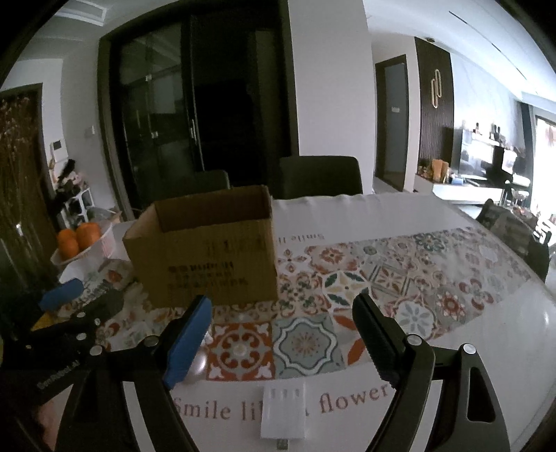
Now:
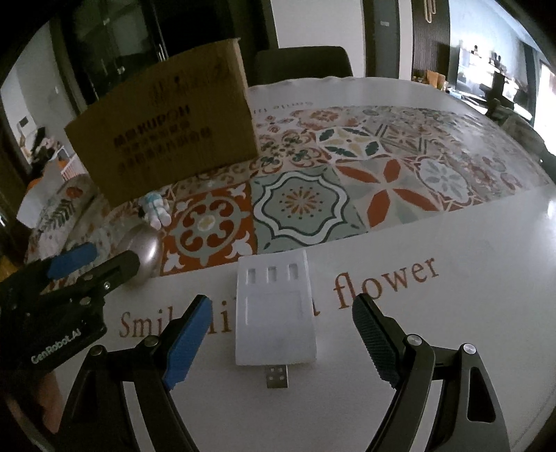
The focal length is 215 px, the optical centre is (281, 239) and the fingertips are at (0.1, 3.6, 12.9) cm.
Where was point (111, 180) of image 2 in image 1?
[158, 290]
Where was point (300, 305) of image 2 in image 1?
[298, 410]
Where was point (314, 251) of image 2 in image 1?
[310, 380]
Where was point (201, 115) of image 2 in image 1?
[240, 270]
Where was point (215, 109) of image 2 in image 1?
[251, 268]
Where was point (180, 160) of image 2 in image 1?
[219, 293]
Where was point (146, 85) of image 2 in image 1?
[202, 241]
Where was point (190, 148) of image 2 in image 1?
[228, 288]
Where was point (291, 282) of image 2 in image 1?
[294, 398]
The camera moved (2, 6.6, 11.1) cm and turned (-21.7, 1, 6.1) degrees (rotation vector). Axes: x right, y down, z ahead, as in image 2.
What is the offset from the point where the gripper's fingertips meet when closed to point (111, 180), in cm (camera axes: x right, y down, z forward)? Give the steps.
Match in image 1: (158, 290)
Lens distortion: too large to triangulate
Estimated depth ≈ 21.0 cm
Right of the camera ≈ -22.5 cm
Down from the camera ≈ -7.8 cm
From the fingertips = (right, down, depth) − fingertips = (-22.5, -7.8, 21.0) − (0.1, 3.6, 12.9) = (-22.6, -11.4, 8.1) cm
Between the fingers? no
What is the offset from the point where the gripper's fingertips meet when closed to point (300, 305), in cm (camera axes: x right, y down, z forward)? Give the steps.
Match in image 1: (298, 410)
Lens distortion: too large to triangulate
Estimated depth ≈ 12.3 cm
Right of the camera = (x − centre x) × depth ÷ focal length = (300 − 281) × 12.3 ÷ 215 = 1.1 cm
Down from the camera = (y − centre y) × depth ÷ focal length = (305 − 239) × 12.3 ÷ 215 = 3.8 cm
From the fingertips = (right, down, depth) − fingertips = (1.1, 3.8, 12.3) − (0.1, 3.6, 12.9) = (1.0, 0.2, -0.6) cm
Between the fingers? yes
